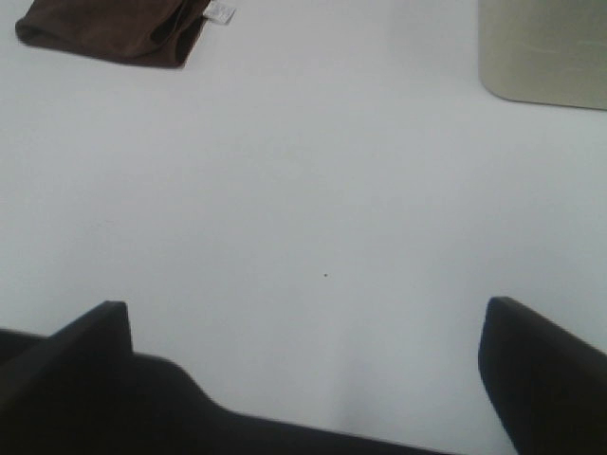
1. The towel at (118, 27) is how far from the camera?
46.6 cm
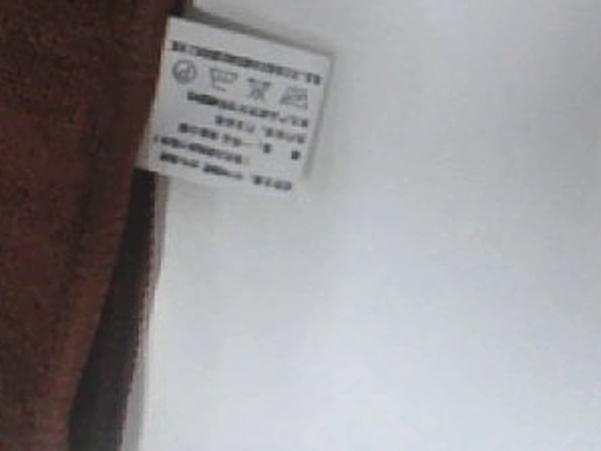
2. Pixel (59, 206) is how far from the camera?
16.4 cm
